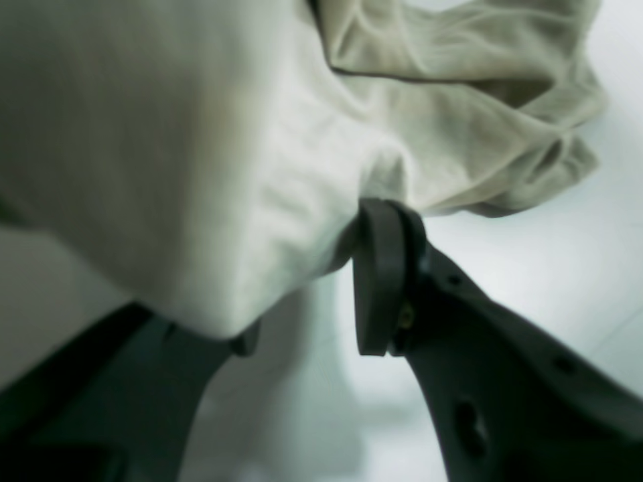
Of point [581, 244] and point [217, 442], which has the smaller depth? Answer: Point [217, 442], it seems.
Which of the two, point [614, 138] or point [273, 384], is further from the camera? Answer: Farther: point [614, 138]
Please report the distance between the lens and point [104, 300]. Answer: The depth is 11.5cm.
